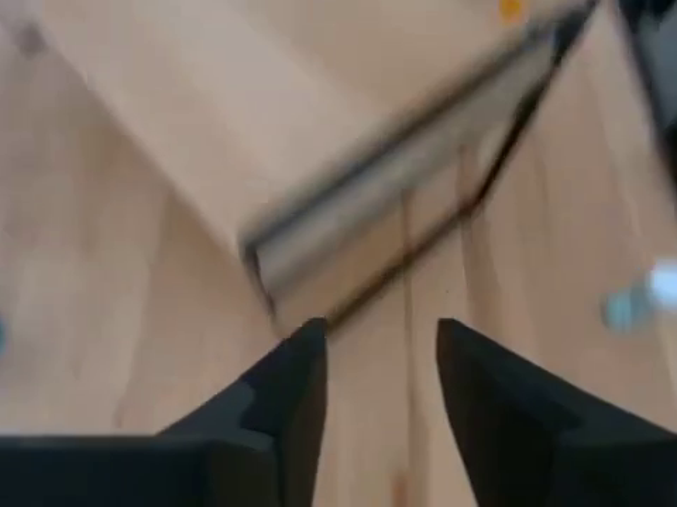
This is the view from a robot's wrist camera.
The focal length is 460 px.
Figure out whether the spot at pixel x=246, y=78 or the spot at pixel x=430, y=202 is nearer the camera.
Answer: the spot at pixel x=246, y=78
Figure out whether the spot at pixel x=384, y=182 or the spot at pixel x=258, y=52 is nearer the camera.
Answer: the spot at pixel x=384, y=182
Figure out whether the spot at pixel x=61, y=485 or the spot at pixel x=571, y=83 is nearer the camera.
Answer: the spot at pixel x=61, y=485
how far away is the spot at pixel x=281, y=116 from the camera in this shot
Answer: roughly 21.7 centimetres
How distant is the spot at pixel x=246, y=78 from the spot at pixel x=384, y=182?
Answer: roughly 9.0 centimetres
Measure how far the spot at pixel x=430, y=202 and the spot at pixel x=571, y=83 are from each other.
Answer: roughly 19.4 centimetres
